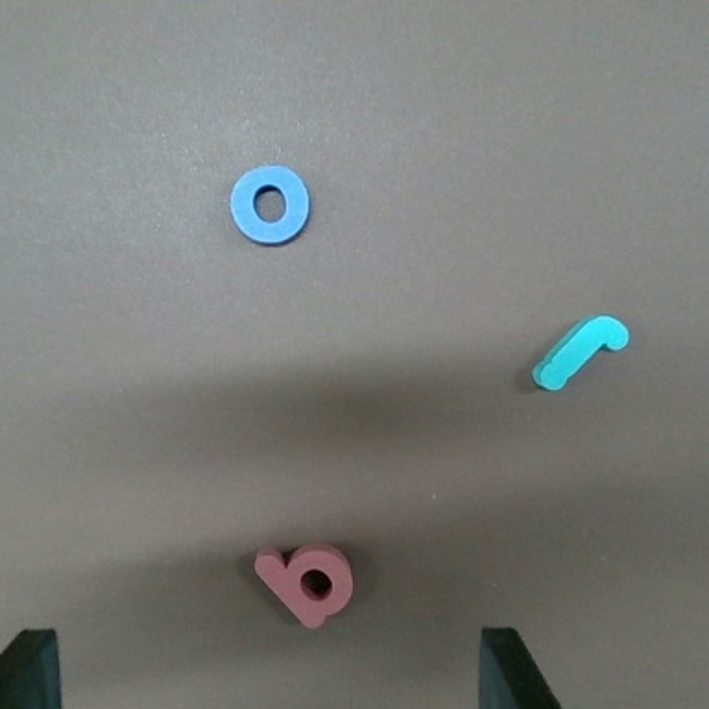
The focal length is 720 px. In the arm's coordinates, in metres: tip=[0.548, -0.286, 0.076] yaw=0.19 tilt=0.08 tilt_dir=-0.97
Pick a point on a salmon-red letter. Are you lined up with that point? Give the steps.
Salmon-red letter: at (307, 582)
Where the gripper would land: (278, 516)
Gap right in the picture ≈ 0.010 m
Gap up in the picture ≈ -0.024 m
Picture right, in the arm's axes = (cos(yaw), sin(yaw)) = (cos(0.19), sin(0.19)) = (0.982, 0.189)
Picture up, in the arm's axes = (-sin(yaw), cos(yaw)) = (-0.189, 0.982)
Move = gap right * picture right + gap up * picture up = 0.010 * (0.982, 0.189) + (-0.024) * (-0.189, 0.982) = (0.014, -0.022) m
New position = tip + move = (0.548, -0.286) + (0.014, -0.022) = (0.562, -0.308) m
Distance to move = sqrt(0.014^2 + (-0.022)^2) = 0.026 m
Lined up (within 0.02 m)? 0.026 >= 0.02, so no
